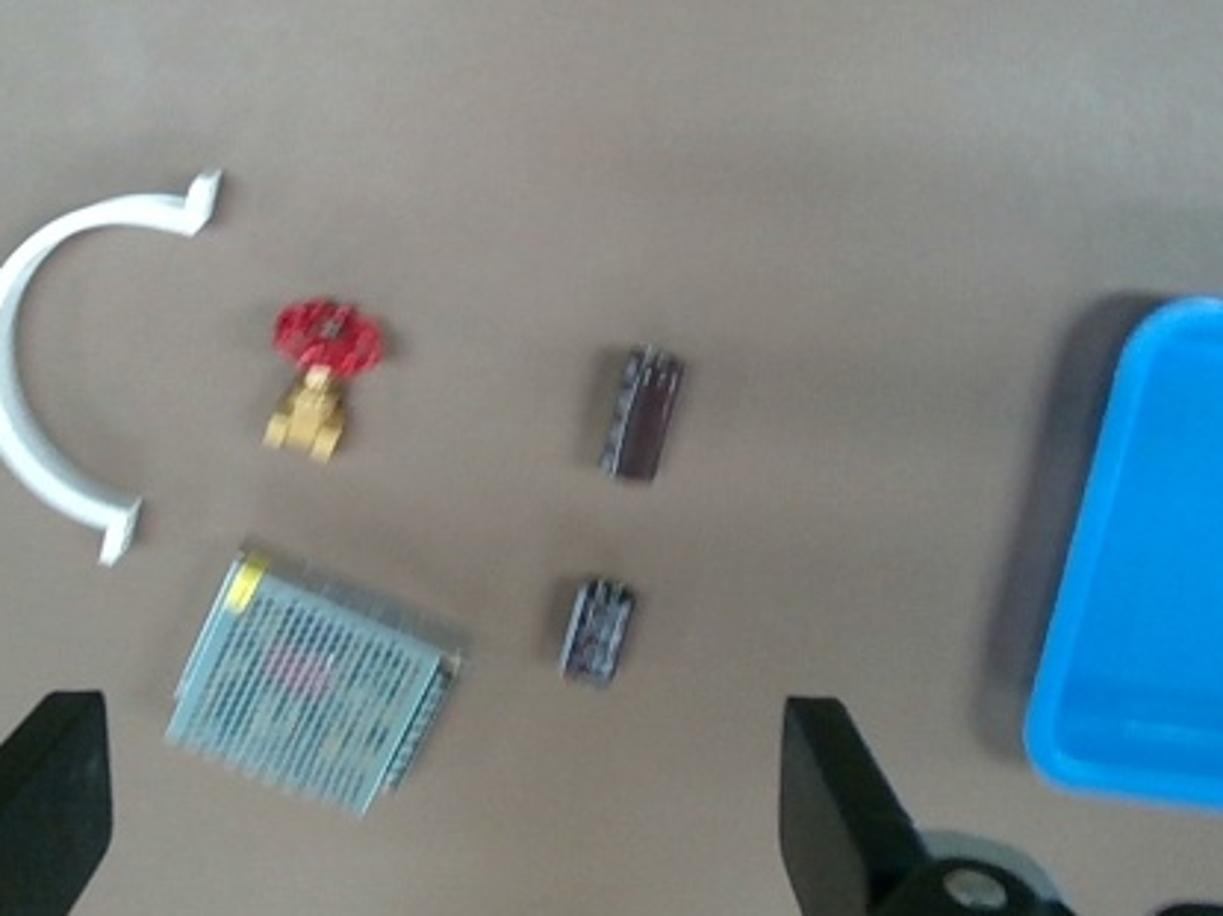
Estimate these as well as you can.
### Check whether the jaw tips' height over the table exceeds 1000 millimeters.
No

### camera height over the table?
562 millimeters

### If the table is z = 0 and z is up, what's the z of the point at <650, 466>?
22 millimeters

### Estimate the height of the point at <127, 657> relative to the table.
0 millimeters

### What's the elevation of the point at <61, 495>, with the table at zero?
18 millimeters

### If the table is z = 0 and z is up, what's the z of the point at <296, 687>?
29 millimeters

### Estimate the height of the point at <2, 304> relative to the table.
17 millimeters

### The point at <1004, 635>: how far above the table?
0 millimeters

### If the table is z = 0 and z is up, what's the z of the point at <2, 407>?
18 millimeters

